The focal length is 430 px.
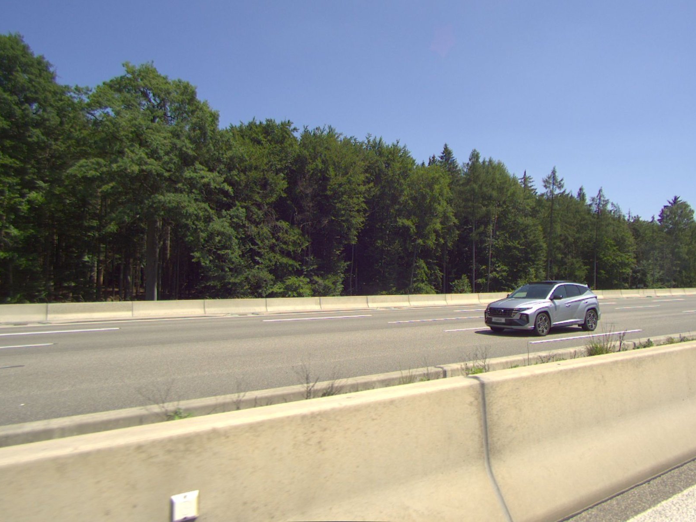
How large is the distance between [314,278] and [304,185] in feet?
37.2

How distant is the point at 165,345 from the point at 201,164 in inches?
1217

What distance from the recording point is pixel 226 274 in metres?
43.5

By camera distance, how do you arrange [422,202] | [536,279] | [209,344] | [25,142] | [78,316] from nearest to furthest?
[209,344] → [78,316] → [25,142] → [422,202] → [536,279]

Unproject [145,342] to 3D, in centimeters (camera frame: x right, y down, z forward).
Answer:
(-564, 217, 1181)

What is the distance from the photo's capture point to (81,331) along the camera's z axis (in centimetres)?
1459

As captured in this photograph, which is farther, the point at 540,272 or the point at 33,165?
the point at 540,272

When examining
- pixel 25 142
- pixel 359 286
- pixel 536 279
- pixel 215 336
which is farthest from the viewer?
pixel 536 279

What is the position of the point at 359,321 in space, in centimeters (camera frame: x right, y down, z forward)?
(50, 237, 1739)

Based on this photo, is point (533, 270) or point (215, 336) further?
point (533, 270)

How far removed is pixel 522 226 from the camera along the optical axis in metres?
75.0

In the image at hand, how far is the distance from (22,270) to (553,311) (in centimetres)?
4364

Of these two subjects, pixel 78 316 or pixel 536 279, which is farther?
pixel 536 279

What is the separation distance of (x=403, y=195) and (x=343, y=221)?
1401 cm

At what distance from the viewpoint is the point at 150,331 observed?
14665mm

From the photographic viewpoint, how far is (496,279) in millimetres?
75884

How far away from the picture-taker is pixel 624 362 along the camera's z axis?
3425 millimetres

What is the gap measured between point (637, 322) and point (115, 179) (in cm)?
3430

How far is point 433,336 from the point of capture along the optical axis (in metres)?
12.8

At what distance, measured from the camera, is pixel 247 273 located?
148ft

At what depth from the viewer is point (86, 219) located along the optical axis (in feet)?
163

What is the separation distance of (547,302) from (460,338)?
3.75 metres

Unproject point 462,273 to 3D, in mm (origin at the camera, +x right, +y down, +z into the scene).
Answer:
(18902, 1975, 70743)
